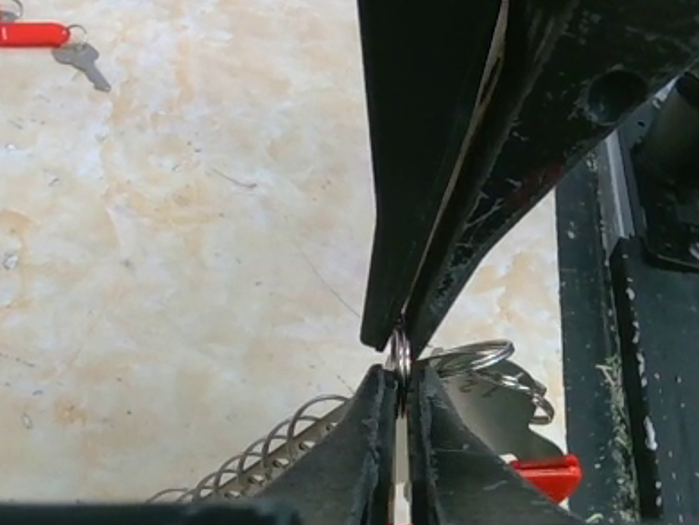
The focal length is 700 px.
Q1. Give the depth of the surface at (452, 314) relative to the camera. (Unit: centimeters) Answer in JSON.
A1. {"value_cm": 35.2}

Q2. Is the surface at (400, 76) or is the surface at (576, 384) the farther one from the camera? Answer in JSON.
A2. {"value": "surface at (576, 384)"}

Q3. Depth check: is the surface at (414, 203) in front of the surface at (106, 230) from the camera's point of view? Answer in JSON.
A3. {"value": true}

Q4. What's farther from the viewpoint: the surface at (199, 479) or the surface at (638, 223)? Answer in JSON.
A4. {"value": "surface at (638, 223)"}

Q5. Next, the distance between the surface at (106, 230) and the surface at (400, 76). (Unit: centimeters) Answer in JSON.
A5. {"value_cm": 28.2}

